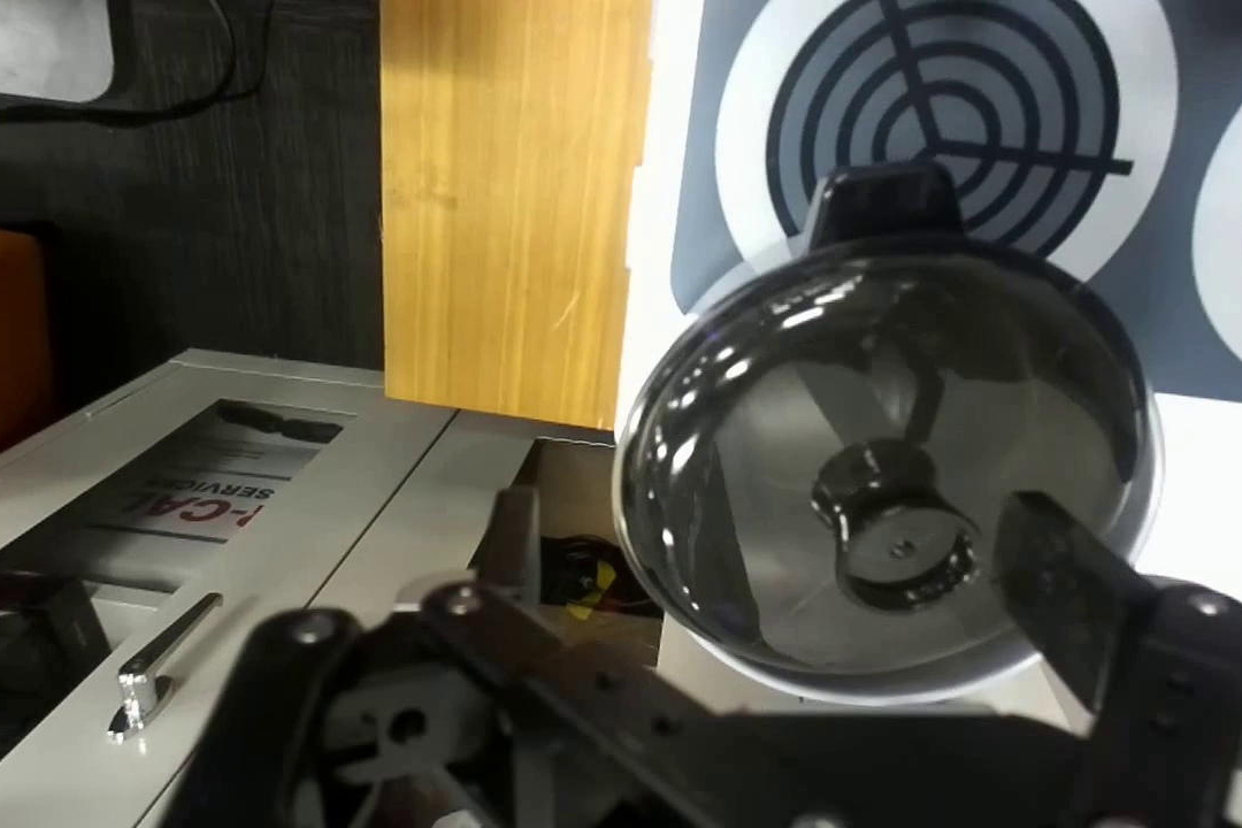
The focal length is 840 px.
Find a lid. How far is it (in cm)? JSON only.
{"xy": [903, 383], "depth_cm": 17.2}
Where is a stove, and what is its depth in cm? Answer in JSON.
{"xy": [1133, 122], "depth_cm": 21.9}
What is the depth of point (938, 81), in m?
0.221
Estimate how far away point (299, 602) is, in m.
0.724
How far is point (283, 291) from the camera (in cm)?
116.8
